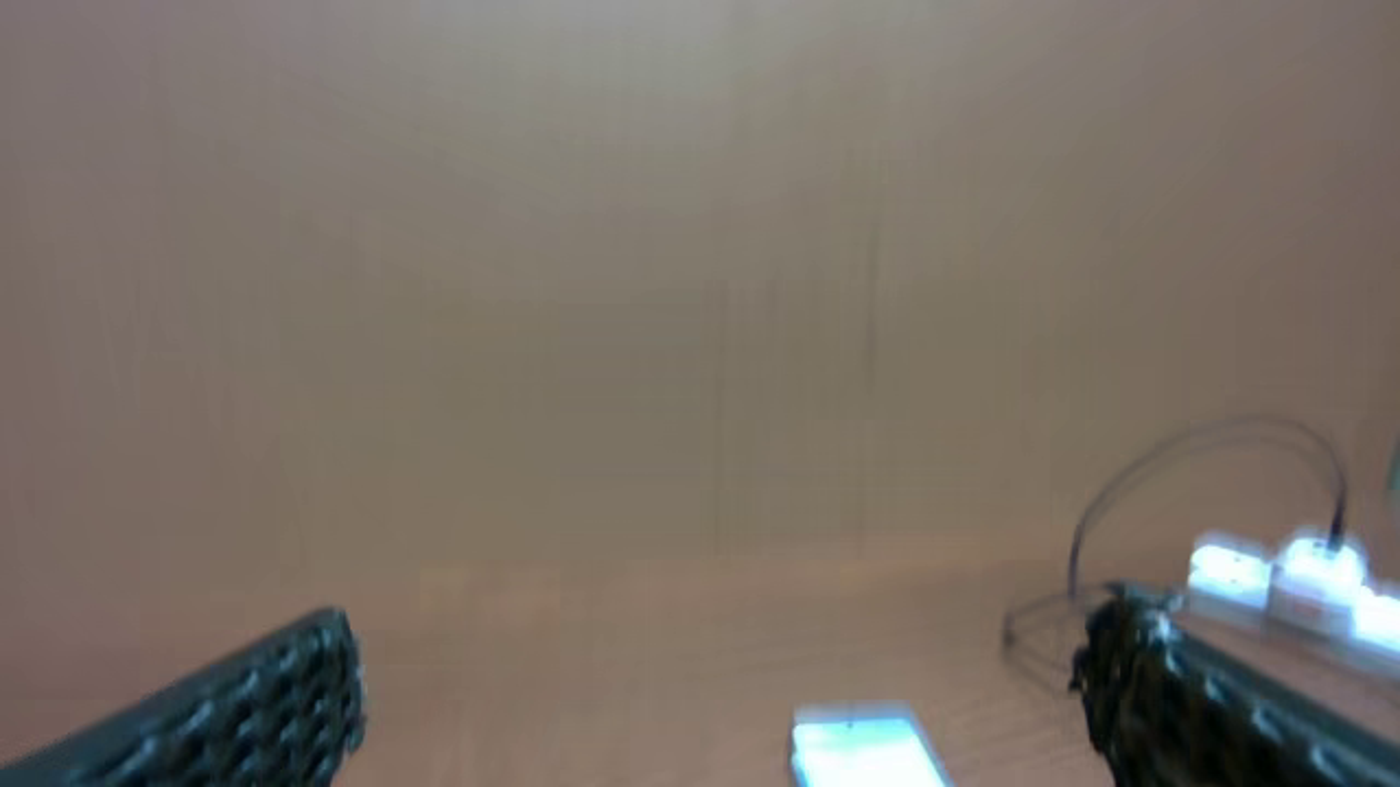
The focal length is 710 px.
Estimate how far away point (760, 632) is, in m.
0.53
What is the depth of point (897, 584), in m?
0.60
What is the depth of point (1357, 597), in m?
0.51
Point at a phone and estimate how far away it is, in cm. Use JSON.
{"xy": [862, 746], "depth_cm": 40.2}
